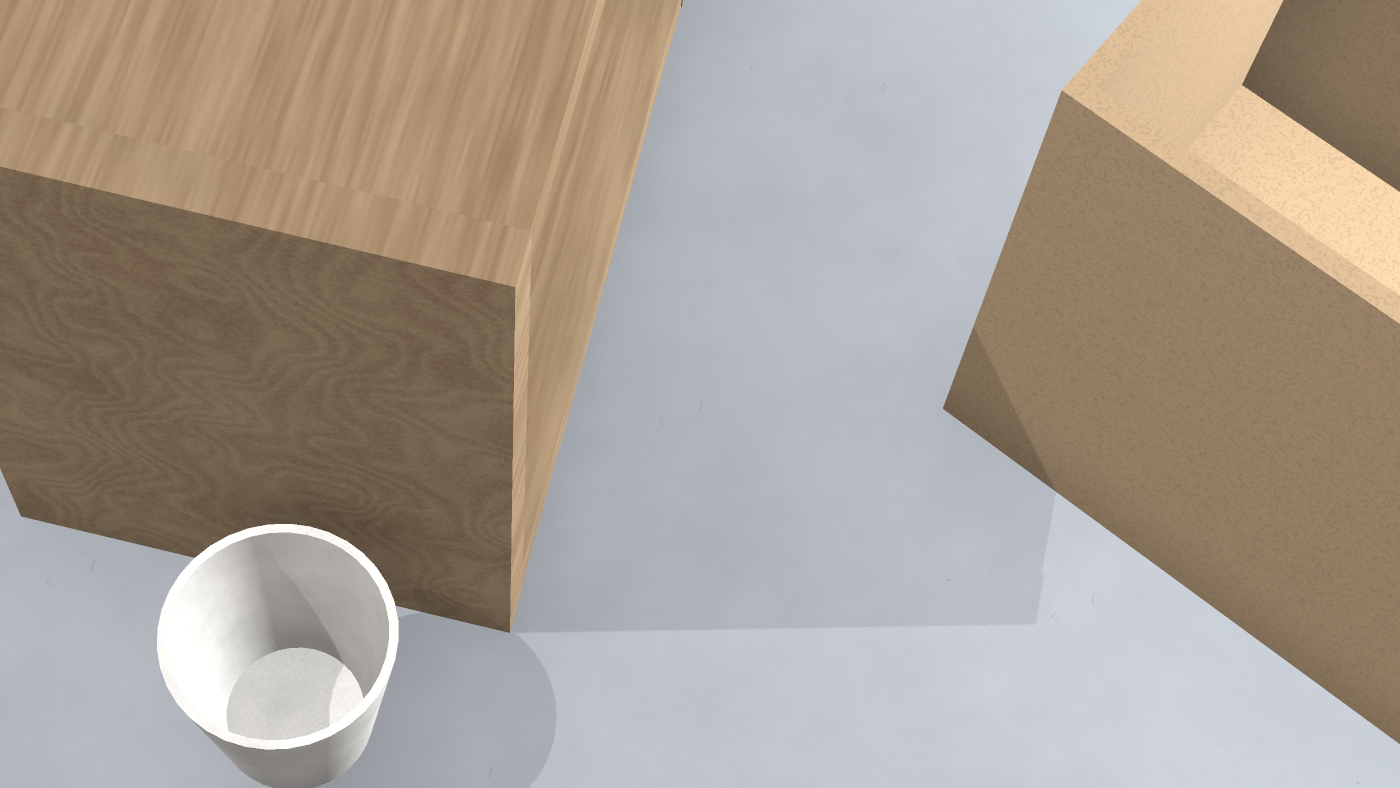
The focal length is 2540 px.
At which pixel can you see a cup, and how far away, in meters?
(281, 651), 0.879 meters

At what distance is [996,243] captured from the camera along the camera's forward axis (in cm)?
97.5

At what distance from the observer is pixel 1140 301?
80.0cm

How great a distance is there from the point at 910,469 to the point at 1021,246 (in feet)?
0.442

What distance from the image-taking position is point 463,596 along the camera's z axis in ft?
2.856

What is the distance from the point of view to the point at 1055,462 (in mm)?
915

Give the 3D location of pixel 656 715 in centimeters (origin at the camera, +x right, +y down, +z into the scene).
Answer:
(-1.5, 11.2, 88.4)

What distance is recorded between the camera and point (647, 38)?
0.983 metres

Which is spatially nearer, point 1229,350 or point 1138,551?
point 1229,350

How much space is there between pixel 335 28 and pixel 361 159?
4.2cm

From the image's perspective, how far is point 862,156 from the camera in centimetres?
98.8

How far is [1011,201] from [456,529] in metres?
0.285

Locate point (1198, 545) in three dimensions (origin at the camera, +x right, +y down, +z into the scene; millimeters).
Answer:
(175, 53, 890)

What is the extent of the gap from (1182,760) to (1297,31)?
0.283 m

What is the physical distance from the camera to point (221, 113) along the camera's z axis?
2.215 feet

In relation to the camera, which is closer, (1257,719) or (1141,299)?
(1141,299)

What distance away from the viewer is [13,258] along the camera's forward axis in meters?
0.711

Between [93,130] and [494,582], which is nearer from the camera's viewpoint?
[93,130]
